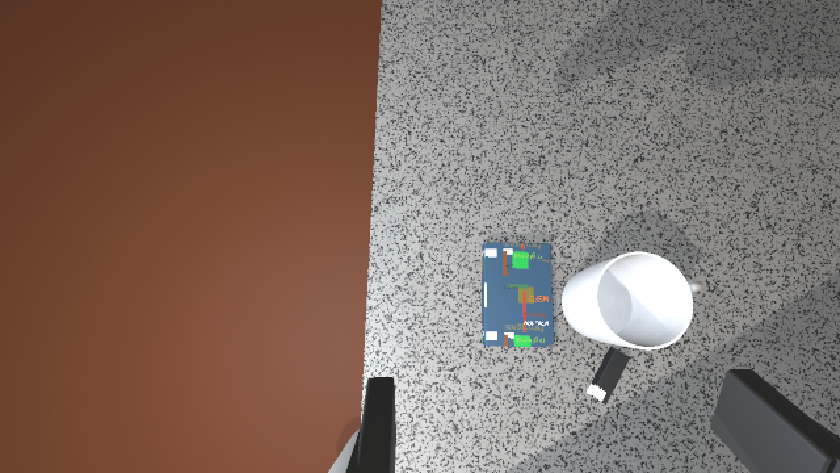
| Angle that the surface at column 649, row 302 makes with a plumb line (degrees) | 2 degrees |
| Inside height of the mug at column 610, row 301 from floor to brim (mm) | 109 mm |
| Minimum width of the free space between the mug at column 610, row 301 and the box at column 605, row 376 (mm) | 9 mm |
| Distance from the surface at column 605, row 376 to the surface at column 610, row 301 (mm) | 90 mm |
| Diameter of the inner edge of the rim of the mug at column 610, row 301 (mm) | 89 mm |
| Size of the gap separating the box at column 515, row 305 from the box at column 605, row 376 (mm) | 64 mm |
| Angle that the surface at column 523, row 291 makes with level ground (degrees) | 0 degrees |
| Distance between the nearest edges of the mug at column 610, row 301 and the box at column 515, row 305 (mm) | 18 mm |
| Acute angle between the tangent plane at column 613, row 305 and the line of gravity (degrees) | 90 degrees |
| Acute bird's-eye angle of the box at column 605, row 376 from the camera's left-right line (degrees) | 58 degrees |
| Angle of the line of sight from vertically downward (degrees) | 11 degrees |
